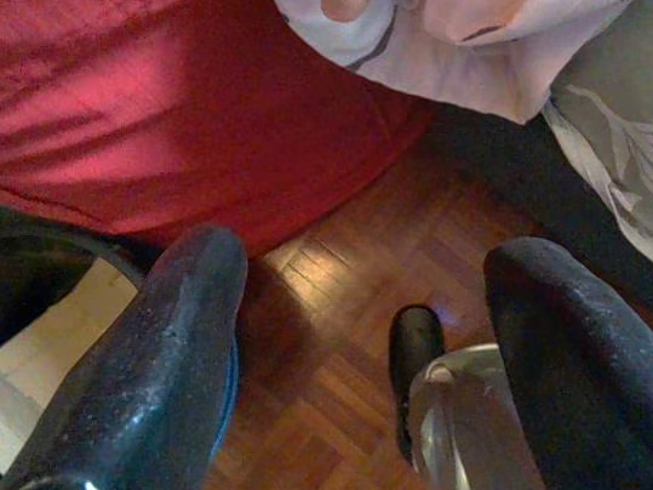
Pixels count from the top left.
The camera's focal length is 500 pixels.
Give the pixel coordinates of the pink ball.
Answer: This image doesn't seem to have a pink ball in it.
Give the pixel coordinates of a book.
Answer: I can't see the book here.
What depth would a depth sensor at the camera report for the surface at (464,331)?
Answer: 24.6 in
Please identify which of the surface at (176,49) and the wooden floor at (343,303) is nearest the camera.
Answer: the surface at (176,49)
